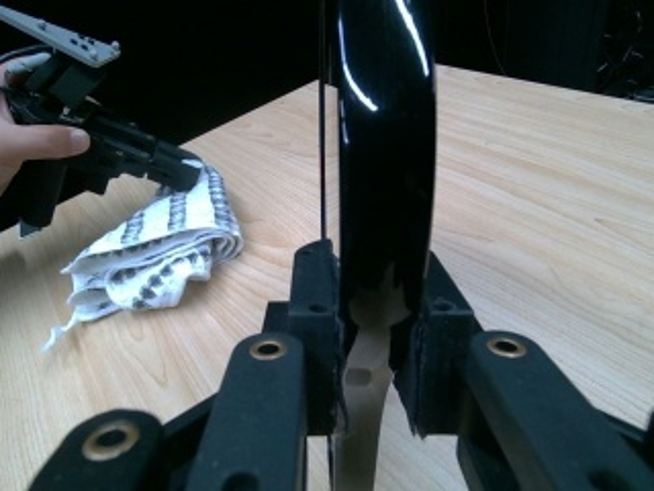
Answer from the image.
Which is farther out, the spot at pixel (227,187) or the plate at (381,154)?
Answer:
The spot at pixel (227,187) is deeper.
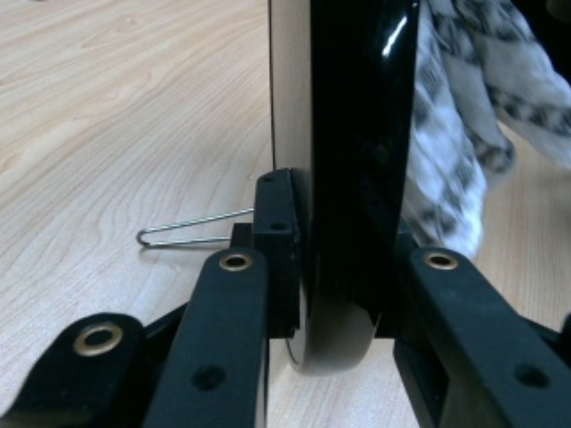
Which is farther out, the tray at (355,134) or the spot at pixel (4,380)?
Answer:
The spot at pixel (4,380) is deeper.
